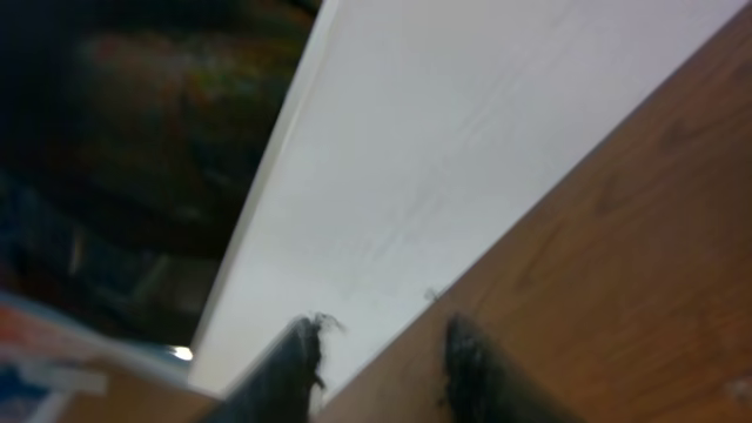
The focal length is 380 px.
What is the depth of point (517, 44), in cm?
42.2
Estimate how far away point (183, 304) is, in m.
0.940
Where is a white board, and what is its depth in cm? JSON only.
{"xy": [458, 98], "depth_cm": 46.7}
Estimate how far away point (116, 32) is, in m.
1.176
